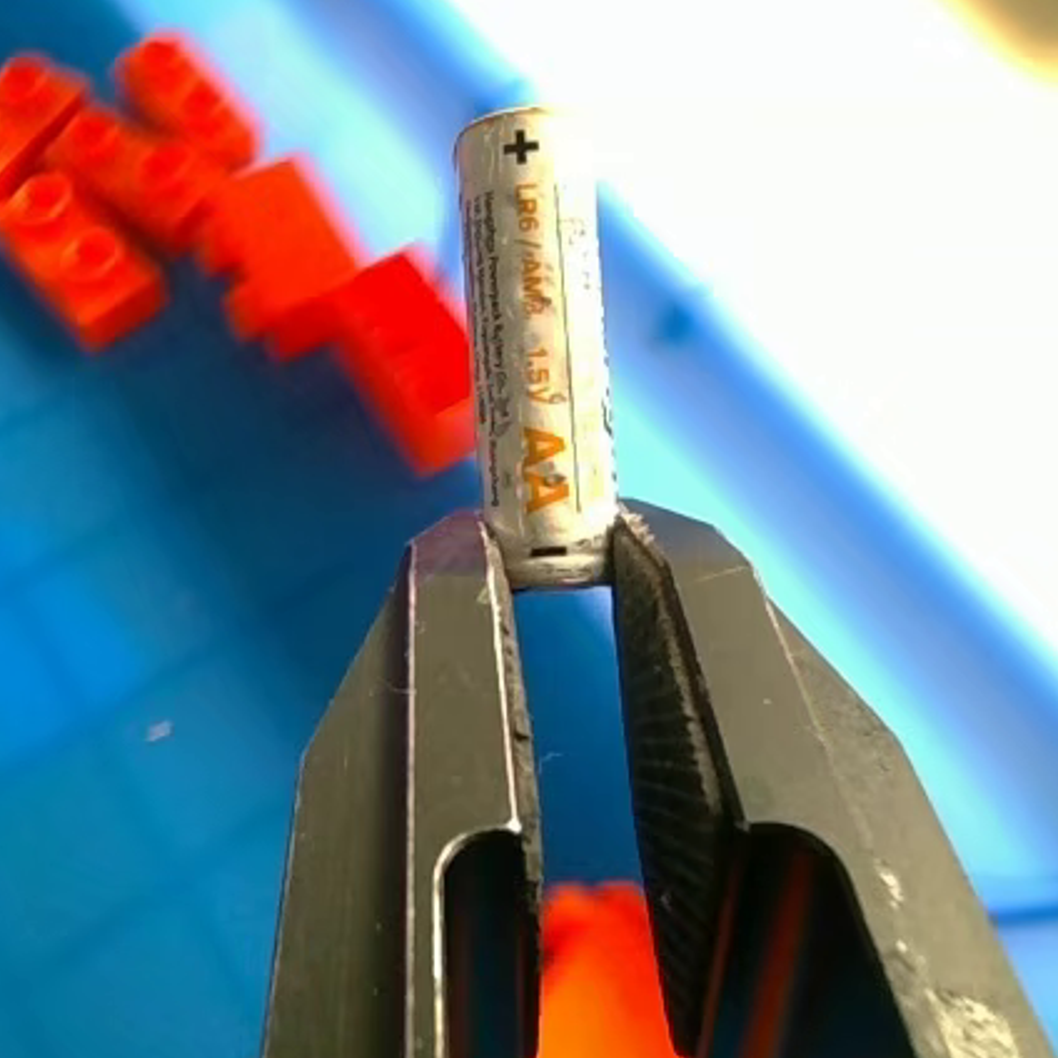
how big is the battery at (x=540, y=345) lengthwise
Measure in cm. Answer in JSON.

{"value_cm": 4.7}

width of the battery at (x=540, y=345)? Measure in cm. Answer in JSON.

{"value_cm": 1.3}

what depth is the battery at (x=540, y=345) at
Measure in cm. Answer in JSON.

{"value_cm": 9.5}

